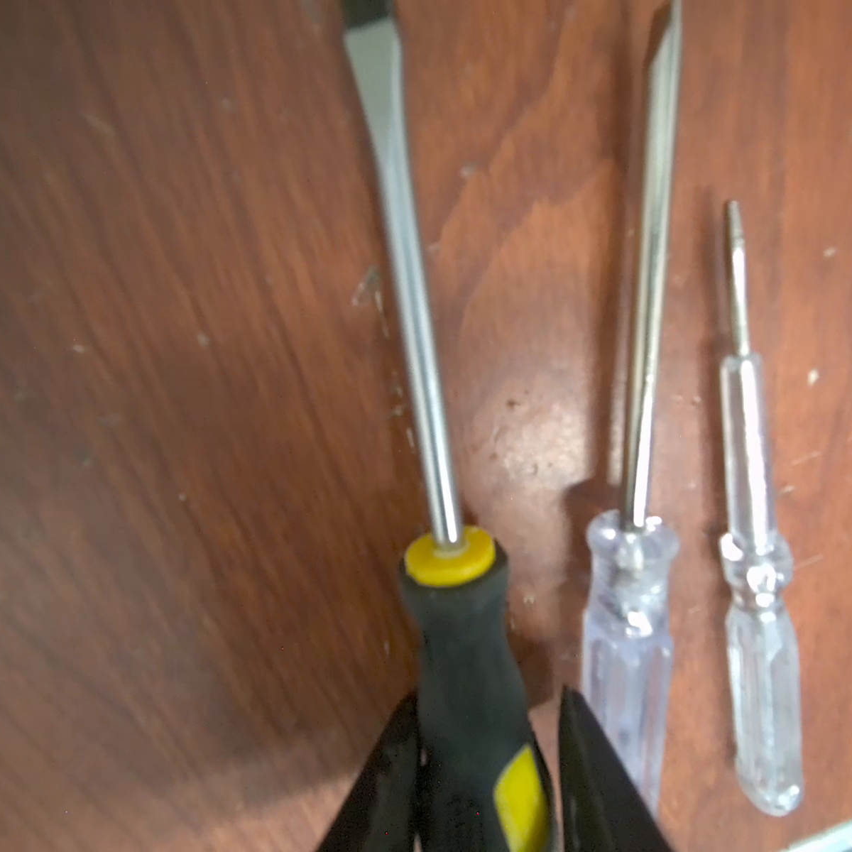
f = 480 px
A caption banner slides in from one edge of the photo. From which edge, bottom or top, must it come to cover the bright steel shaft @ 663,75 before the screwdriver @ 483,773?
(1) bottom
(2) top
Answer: 2
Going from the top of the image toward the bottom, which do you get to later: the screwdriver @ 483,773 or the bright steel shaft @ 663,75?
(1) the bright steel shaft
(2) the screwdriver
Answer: 2
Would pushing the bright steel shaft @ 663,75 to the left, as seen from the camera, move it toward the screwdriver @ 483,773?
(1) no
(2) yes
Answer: 2
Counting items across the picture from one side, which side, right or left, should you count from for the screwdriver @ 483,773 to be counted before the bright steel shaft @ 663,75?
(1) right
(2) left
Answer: 2
